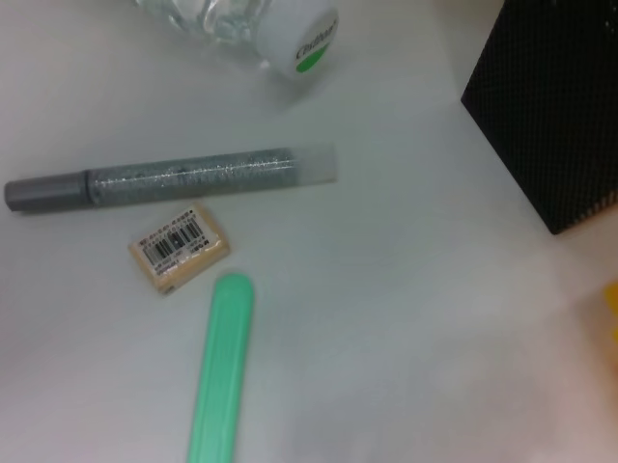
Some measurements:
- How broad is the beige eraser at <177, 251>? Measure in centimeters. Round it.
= 3
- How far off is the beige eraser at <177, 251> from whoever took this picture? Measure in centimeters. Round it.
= 22
